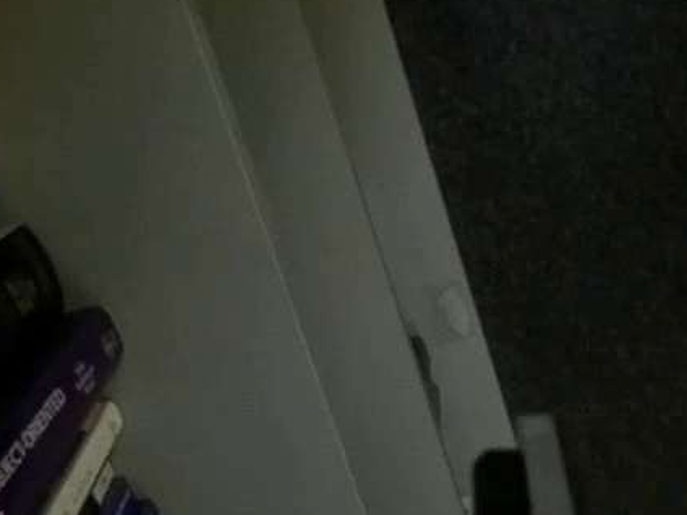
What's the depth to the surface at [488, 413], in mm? 1428 mm.
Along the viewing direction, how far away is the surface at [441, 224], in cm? 139.4 cm.
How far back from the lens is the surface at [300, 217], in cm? 102.0 cm.
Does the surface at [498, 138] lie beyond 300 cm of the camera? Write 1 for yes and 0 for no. 0
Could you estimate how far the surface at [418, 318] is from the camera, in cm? 141.3 cm.
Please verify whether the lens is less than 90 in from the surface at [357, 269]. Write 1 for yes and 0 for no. 1
